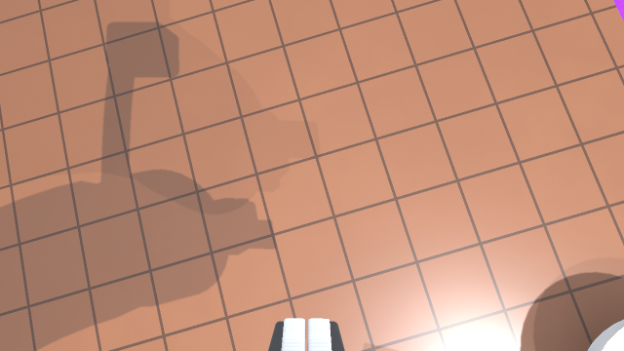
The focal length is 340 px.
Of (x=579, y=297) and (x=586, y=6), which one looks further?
(x=586, y=6)

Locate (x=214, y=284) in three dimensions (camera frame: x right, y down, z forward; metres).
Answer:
(-0.057, 0.064, 0.200)

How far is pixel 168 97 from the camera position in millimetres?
218

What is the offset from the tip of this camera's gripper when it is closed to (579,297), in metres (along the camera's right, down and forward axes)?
(0.150, 0.015, 0.079)

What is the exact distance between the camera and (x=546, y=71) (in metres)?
0.208

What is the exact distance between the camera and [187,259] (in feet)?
0.664

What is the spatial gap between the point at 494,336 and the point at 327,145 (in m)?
0.143

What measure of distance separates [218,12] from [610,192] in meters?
0.264

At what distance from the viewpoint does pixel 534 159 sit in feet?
0.659

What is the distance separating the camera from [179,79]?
0.220m

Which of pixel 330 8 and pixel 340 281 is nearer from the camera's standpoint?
pixel 340 281

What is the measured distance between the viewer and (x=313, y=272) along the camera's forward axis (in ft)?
0.649

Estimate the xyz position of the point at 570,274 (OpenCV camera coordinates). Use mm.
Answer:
(145, 55, 190)

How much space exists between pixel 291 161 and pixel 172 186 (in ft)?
0.246

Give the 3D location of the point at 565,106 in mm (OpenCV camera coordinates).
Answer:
(153, -41, 205)

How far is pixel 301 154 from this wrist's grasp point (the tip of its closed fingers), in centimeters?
11.9

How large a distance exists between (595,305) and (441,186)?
0.341ft

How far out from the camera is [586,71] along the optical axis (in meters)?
0.207

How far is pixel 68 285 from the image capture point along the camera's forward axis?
0.204 metres

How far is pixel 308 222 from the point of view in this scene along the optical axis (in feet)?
0.663

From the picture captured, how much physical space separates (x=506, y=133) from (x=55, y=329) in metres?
0.292
